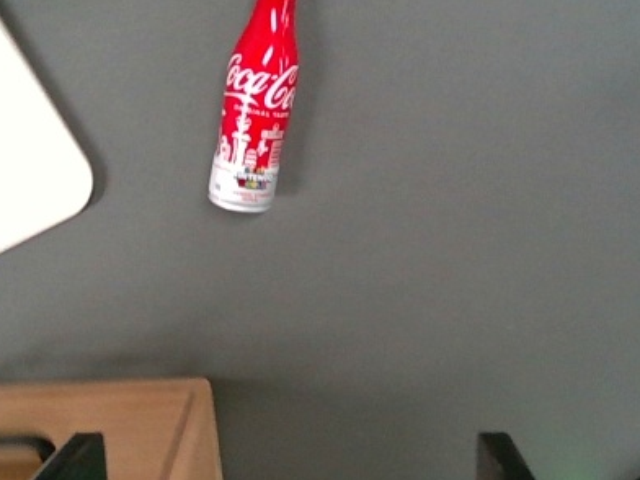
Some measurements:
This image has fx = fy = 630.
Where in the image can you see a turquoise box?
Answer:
no turquoise box in view
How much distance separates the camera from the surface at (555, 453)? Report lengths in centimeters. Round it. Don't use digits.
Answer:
sixty-two centimetres
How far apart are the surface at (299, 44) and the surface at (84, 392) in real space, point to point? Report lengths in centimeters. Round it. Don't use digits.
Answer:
thirty-six centimetres
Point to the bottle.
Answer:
(257, 90)
